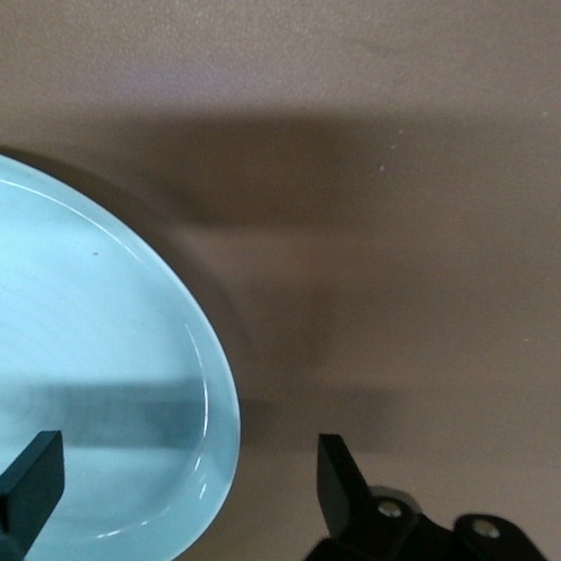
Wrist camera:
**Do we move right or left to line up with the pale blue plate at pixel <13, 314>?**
left

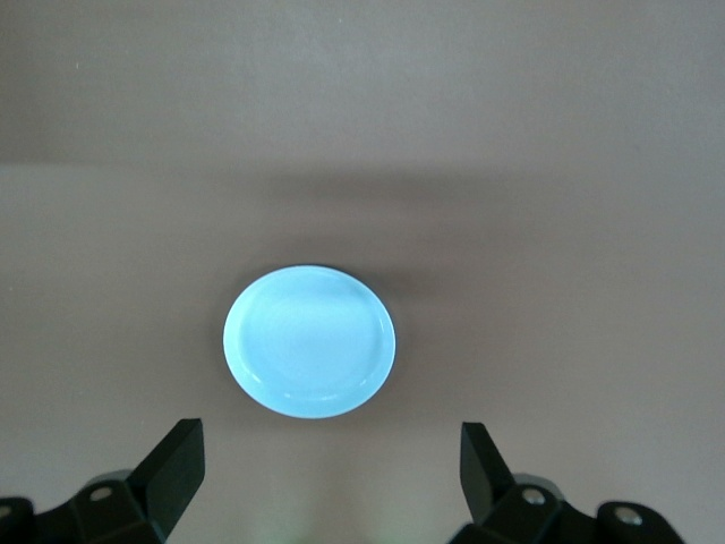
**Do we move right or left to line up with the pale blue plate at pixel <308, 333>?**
left

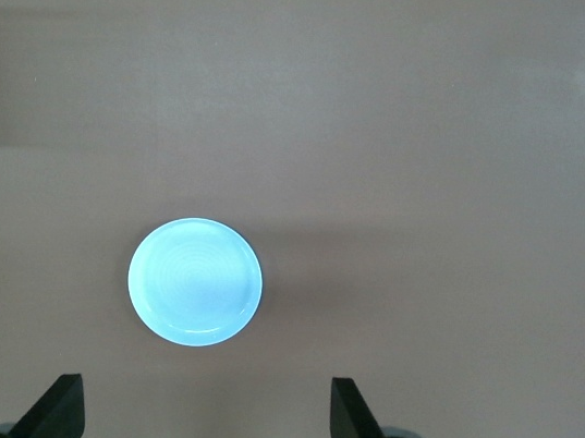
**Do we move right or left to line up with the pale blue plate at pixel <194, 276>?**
left

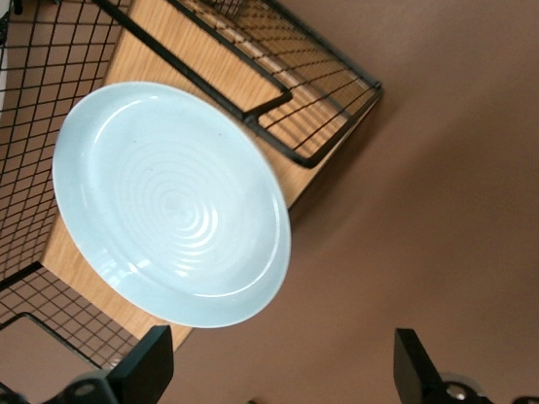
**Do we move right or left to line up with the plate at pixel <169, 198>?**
left

